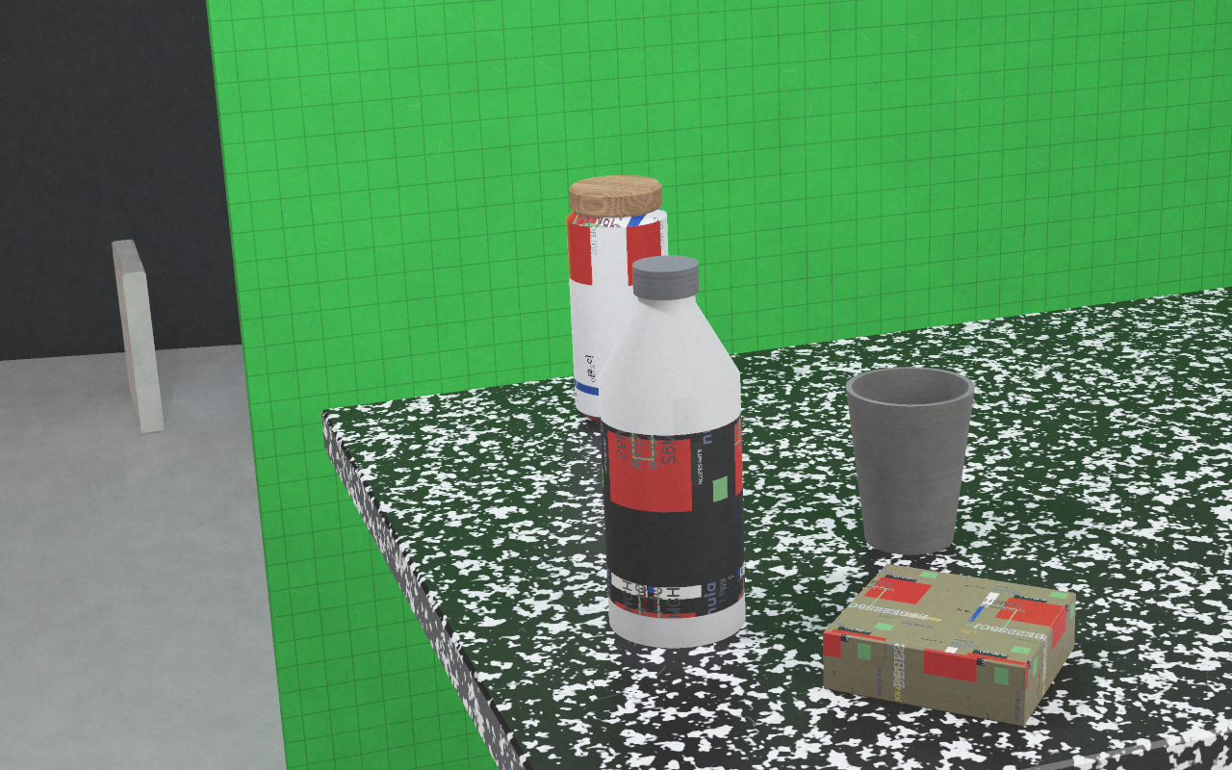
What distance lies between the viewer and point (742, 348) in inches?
67.22

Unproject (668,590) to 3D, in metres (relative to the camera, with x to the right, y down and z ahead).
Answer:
(0.024, 0.094, 0.881)

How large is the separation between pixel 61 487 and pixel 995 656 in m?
2.463

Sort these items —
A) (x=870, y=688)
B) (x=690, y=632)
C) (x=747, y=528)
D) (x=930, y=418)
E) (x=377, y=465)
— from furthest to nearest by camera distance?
(x=377, y=465)
(x=747, y=528)
(x=930, y=418)
(x=690, y=632)
(x=870, y=688)

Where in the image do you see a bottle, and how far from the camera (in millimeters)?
(672,468), 863 millimeters

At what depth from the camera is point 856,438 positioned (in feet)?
3.209

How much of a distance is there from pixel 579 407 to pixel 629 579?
0.325 meters

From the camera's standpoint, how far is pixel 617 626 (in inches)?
35.64

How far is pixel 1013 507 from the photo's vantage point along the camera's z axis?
3.405 ft

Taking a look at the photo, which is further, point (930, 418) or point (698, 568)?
point (930, 418)

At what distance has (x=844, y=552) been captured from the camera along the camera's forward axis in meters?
0.988

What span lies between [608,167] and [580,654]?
0.795 m

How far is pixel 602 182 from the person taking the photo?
1.180 m

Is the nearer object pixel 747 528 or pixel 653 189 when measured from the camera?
pixel 747 528

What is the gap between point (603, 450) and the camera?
885 mm

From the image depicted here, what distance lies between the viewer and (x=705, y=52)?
1.619 meters

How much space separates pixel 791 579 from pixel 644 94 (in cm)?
74.0

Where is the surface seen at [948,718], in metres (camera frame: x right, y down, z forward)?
(0.141, 0.141, 0.815)
